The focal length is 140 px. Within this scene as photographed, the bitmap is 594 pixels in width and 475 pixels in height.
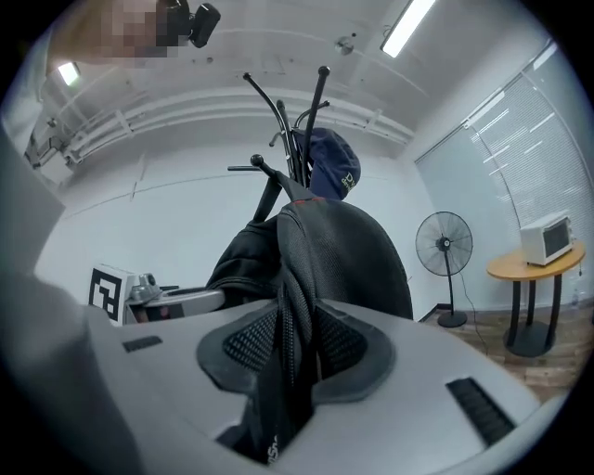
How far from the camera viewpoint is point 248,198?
49.84 inches

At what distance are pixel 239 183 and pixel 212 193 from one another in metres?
0.289

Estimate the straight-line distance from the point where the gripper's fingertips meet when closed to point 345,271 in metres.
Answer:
0.060

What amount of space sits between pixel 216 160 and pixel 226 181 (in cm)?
32.7

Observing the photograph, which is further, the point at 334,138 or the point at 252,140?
the point at 252,140

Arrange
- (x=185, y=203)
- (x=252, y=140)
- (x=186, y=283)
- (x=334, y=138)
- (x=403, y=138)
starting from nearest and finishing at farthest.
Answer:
(x=334, y=138) < (x=186, y=283) < (x=185, y=203) < (x=252, y=140) < (x=403, y=138)

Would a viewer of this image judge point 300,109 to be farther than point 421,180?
No

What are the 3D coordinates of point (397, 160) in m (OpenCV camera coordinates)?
(1.783, -1.304, 2.001)

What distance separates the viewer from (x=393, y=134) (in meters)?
1.579

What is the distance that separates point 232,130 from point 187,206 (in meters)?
1.159

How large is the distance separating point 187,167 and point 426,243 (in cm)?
302.1

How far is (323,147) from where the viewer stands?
0.274m

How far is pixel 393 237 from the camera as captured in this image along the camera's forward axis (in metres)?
1.516

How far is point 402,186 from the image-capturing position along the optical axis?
1.824m

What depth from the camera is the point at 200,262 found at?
1.029 m

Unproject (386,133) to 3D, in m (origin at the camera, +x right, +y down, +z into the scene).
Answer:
(1.295, -1.468, 1.560)

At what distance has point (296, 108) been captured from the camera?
118.9 cm

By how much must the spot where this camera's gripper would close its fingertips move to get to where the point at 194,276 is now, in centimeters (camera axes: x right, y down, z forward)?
(-84.1, 29.9, 87.7)

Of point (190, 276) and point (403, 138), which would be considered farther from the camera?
point (403, 138)

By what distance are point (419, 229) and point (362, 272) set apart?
2163 millimetres

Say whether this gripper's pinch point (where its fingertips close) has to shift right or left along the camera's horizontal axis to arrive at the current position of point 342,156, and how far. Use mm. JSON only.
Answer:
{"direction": "right", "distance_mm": 105}

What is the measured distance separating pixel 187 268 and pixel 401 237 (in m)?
2.333

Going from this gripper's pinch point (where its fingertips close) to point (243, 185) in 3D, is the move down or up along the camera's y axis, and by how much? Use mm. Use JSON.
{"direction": "up", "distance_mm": 542}

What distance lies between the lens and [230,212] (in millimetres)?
1193

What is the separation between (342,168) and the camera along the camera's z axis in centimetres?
27.5

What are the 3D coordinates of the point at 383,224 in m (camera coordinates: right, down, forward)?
(1.045, -0.126, 1.530)

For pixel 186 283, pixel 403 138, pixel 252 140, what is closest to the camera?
pixel 186 283
